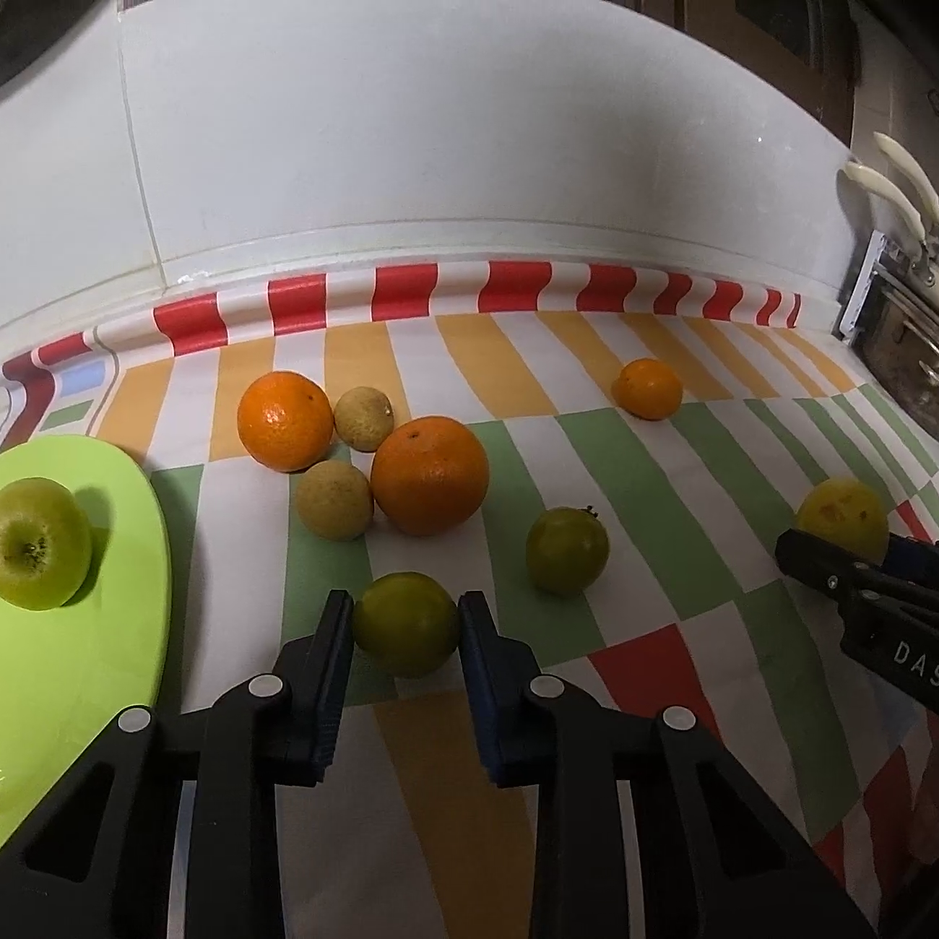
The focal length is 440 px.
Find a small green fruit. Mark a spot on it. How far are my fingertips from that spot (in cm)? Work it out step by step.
Where the fingertips would meet: pixel (403, 605), depth ≈ 13.1 cm
Small green fruit: pixel (405, 633), depth ≈ 10.9 cm
Ahead = object depth - fingertip depth = 10.9 - 13.1 = -2.2 cm
Right of the fingertips ≈ 0.0 cm
Down from the fingertips ≈ 0.2 cm
Distance = √(ahead² + right² + down²) = √((-2.2)² + 0.0² + 0.2²) = 2.2 cm
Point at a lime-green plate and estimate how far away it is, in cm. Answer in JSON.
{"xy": [50, 694], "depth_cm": 10.9}
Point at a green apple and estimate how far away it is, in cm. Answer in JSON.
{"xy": [35, 542], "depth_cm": 11.3}
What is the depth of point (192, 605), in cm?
14.2
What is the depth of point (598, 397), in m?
0.219
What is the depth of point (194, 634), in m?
0.135
